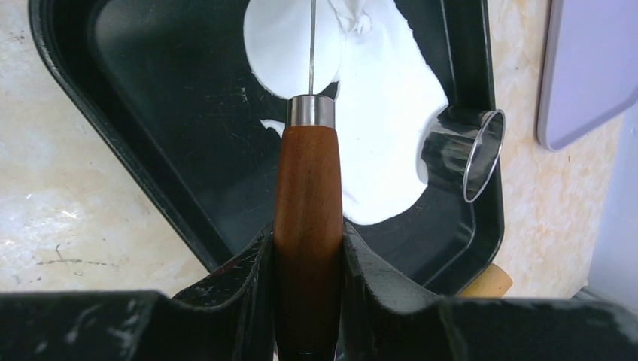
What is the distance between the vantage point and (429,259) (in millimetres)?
320

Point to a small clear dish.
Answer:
(462,154)

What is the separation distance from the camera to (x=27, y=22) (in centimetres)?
13.1

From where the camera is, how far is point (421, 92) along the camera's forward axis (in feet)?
0.763

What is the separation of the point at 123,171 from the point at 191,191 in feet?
0.116

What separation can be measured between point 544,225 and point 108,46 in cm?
49.9

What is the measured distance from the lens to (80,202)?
15.9 centimetres

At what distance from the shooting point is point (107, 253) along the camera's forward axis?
0.173m

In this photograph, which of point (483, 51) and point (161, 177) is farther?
point (483, 51)

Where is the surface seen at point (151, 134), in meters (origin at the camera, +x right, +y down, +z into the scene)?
(-0.085, -0.025, 0.164)

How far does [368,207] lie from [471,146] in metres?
0.082

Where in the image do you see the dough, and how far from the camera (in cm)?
(384,121), 22.7 cm

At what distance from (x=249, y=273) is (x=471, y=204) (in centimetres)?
29.4

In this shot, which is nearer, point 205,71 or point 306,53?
point 205,71

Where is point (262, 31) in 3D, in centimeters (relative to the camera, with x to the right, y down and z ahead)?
(-3.0, -8.1, 17.4)

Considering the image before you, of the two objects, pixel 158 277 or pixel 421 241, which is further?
pixel 421 241

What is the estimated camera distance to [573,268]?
536 millimetres

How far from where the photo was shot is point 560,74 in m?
0.321

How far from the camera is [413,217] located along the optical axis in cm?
28.7
